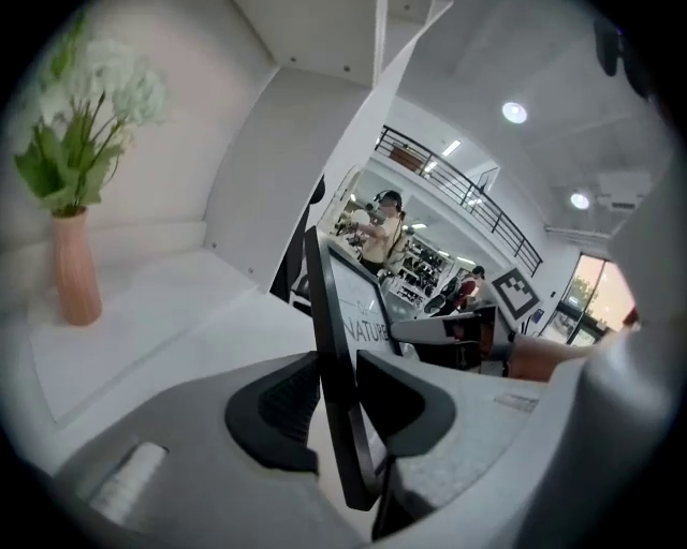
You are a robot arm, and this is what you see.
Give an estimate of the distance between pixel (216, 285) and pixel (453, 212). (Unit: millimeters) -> about 4659 millimeters
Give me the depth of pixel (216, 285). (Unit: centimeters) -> about 28.9 centimeters
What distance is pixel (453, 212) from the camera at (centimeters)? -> about 344.2 centimeters
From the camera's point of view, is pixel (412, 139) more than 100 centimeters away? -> yes
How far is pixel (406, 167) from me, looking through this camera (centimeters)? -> about 340.9 centimeters
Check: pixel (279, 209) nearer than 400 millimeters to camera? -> yes
